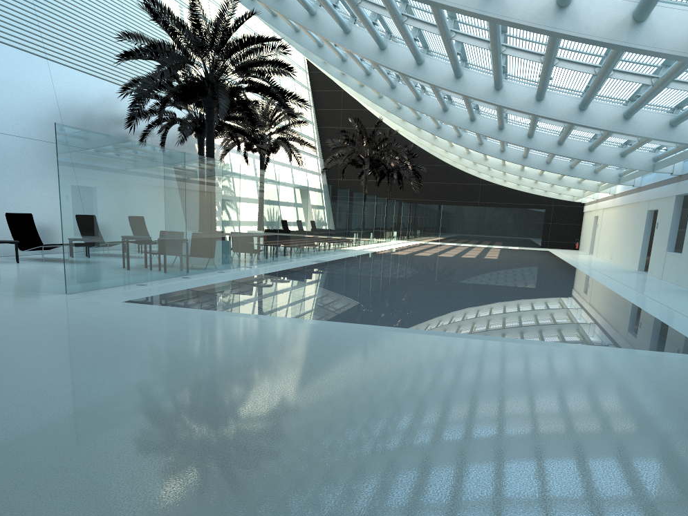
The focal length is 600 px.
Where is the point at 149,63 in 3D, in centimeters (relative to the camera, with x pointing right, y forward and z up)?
(-769, 2564, 754)

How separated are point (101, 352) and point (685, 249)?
55.2 feet

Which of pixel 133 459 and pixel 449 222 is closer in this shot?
pixel 133 459

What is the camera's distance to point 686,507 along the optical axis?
10.2ft

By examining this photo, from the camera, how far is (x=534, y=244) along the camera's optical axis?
42.9 m

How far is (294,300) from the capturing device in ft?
35.7

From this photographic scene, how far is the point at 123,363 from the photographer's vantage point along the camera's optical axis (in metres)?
5.65

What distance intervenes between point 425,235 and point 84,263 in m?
35.9

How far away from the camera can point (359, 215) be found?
29.6 m

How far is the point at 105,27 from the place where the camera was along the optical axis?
23.2 metres

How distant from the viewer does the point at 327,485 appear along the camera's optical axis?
10.4 feet

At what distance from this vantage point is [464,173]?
4517 centimetres

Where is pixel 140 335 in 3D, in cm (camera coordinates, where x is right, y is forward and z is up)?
(-237, 700, -90)

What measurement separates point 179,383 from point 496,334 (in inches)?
192

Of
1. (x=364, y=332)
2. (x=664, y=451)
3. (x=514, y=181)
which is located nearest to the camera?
(x=664, y=451)

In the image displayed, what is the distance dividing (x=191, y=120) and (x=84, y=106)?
3392mm

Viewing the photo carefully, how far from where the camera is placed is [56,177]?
19.0 meters

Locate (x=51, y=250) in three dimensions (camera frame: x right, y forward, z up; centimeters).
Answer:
(-858, 1805, 20)

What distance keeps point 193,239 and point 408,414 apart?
10422 mm

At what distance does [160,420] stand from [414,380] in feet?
7.95

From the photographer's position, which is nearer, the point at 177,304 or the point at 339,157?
the point at 177,304

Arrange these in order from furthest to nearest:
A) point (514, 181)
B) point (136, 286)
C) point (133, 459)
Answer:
point (514, 181) → point (136, 286) → point (133, 459)

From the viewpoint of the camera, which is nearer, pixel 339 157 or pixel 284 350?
pixel 284 350
